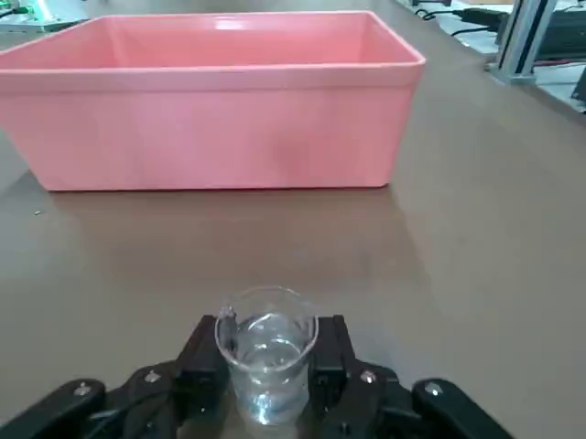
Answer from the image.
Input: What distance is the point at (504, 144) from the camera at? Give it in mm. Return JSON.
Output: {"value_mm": 368}
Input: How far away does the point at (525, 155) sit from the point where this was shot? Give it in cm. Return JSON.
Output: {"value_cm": 34.6}
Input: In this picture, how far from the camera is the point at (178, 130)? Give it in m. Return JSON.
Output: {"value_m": 0.262}
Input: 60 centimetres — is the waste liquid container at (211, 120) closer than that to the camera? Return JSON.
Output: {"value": true}
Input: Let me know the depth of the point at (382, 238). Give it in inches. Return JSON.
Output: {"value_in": 9.9}
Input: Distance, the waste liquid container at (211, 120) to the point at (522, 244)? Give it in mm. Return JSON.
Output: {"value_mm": 237}
